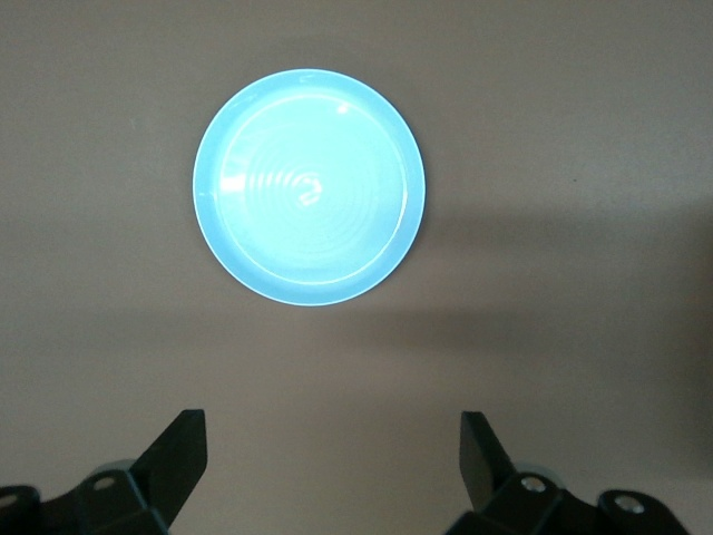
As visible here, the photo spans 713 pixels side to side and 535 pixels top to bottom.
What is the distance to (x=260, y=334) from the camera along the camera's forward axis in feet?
1.252

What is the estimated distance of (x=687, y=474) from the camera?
1.291 feet

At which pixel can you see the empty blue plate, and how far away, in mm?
[309,187], 356 mm

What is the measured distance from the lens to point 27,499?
97 millimetres

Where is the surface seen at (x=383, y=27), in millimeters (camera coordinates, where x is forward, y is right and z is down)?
(340, 19, -194)

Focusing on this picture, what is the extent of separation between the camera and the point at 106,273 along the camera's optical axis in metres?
0.376

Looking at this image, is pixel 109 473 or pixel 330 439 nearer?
pixel 109 473

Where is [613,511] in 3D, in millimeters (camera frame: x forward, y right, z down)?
(94, 56, 53)

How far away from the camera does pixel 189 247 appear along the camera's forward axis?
37.1cm

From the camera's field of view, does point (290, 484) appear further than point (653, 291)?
Yes

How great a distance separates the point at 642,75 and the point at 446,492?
395 millimetres

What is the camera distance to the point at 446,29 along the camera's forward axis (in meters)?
0.339

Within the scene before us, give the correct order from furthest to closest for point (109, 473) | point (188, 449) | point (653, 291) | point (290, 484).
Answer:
point (290, 484), point (653, 291), point (188, 449), point (109, 473)

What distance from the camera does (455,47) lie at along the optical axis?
1.119 feet

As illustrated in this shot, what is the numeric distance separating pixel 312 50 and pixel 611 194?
271mm

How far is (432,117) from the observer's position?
0.350m

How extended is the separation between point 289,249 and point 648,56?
326 millimetres

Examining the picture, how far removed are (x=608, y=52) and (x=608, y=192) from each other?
0.357 feet
